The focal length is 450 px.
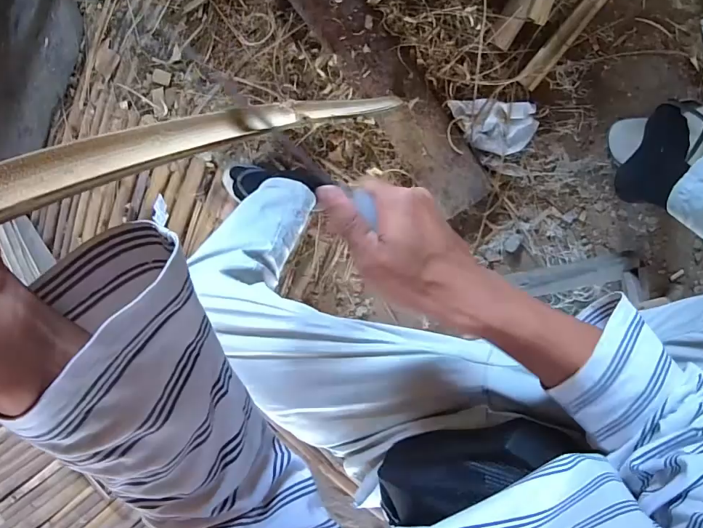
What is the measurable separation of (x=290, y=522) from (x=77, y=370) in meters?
0.209

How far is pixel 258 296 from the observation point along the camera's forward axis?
53.9 centimetres

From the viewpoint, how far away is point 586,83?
25.82 inches

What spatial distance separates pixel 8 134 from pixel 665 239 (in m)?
1.973

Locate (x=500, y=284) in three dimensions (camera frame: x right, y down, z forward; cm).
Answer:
(10.3, 1.5, 30.1)

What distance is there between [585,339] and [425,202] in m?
0.157

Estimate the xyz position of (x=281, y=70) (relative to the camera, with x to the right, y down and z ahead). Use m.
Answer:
(-0.148, -0.406, 0.878)

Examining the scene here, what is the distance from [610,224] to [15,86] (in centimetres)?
186.8

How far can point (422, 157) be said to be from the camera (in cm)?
79.3

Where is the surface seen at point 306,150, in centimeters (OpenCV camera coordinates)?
(-9.5, -23.9, 92.1)

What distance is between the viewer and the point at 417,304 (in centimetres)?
30.1

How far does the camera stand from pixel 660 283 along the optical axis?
0.688m

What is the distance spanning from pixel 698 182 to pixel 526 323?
365 mm

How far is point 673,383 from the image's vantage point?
0.850 ft

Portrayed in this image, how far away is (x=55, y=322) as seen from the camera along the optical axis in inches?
6.32

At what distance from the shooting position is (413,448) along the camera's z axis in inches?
15.97

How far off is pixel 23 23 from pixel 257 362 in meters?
1.605

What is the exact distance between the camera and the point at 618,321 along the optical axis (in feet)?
0.945
